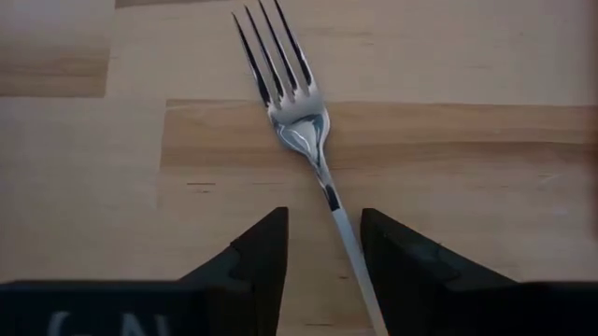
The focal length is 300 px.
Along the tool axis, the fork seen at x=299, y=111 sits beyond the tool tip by 2.1cm.
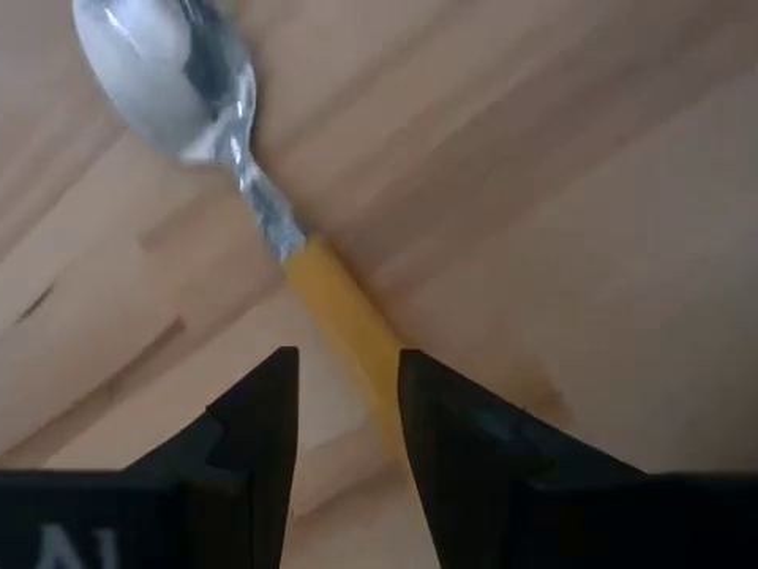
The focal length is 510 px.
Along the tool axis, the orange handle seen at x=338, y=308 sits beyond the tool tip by 1.7cm.
